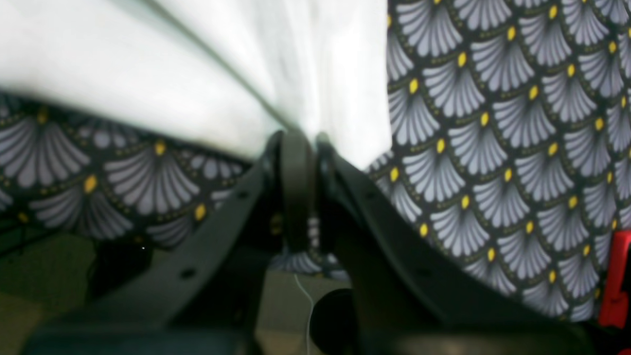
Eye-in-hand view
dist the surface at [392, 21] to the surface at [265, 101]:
66 mm.
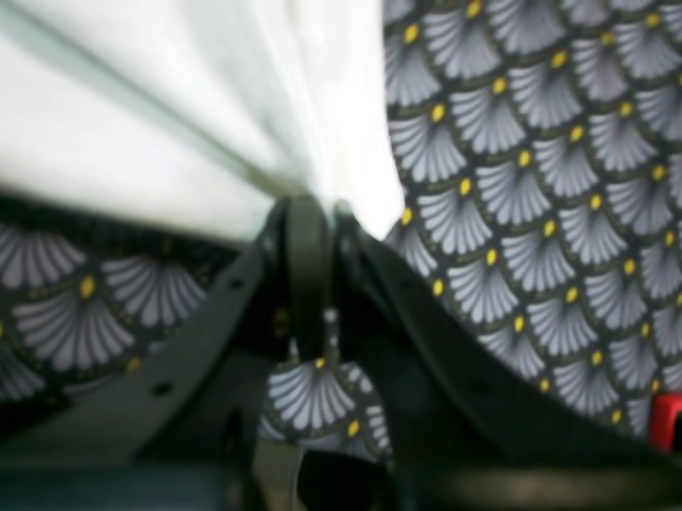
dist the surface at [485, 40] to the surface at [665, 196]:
108 mm.
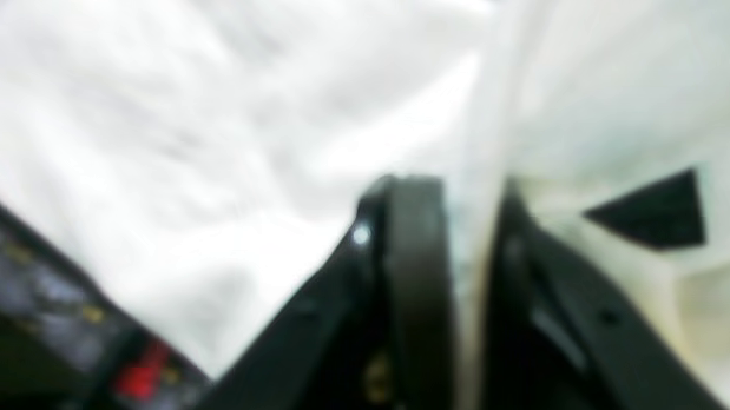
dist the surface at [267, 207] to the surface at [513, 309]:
141 mm.
